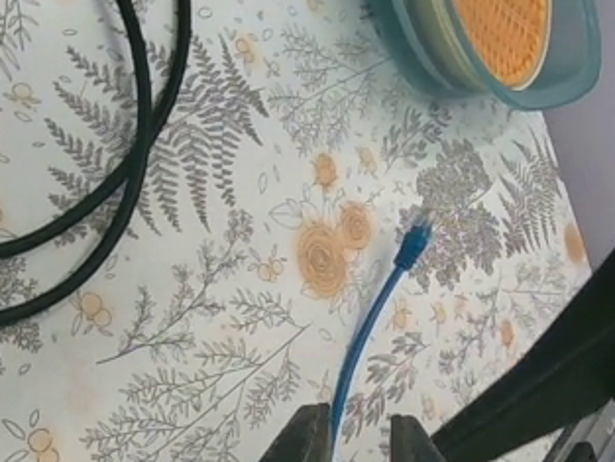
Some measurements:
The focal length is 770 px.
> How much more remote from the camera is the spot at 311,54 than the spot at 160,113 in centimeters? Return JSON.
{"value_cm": 10.6}
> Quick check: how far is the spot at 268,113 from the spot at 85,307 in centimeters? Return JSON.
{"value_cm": 16.6}
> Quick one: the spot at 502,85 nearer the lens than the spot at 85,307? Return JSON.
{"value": false}
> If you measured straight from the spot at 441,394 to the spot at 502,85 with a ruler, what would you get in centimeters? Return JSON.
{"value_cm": 20.4}
